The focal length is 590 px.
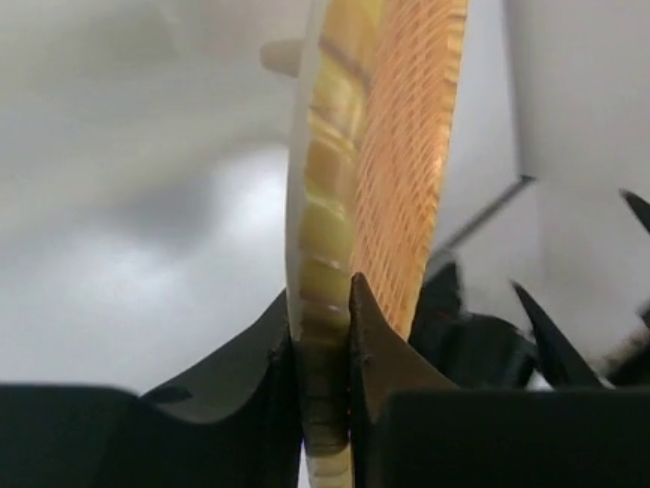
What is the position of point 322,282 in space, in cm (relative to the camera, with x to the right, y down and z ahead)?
(0.0, 0.6, 10.1)

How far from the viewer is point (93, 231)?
1.251 feet

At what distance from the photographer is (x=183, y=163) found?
413mm

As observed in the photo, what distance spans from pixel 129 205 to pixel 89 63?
9.3cm

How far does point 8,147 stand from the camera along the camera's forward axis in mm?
335

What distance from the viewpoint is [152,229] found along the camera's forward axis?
40.9cm

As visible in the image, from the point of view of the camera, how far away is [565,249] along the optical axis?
79.3 cm

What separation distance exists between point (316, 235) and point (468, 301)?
0.645m

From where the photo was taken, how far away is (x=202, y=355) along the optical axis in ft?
1.512

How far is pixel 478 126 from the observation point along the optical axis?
0.654m

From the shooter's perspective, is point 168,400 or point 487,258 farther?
point 487,258

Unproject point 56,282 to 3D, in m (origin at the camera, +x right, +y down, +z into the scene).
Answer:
(-0.166, 0.023, 0.372)

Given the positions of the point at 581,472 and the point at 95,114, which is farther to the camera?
the point at 95,114

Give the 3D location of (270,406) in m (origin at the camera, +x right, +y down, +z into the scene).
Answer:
(-0.006, 0.019, 0.069)

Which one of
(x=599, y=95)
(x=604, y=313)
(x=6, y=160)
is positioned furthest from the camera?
(x=604, y=313)

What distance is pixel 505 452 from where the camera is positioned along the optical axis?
3.2cm

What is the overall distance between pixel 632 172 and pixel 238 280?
0.483 meters

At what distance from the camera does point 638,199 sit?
1.158 feet

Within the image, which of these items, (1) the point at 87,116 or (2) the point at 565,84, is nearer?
(1) the point at 87,116

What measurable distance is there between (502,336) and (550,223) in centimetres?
31.7

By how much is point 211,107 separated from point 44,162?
119 mm

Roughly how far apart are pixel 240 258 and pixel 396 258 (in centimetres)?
26.2

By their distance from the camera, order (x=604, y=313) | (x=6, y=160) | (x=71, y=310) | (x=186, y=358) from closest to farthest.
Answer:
(x=6, y=160), (x=71, y=310), (x=186, y=358), (x=604, y=313)
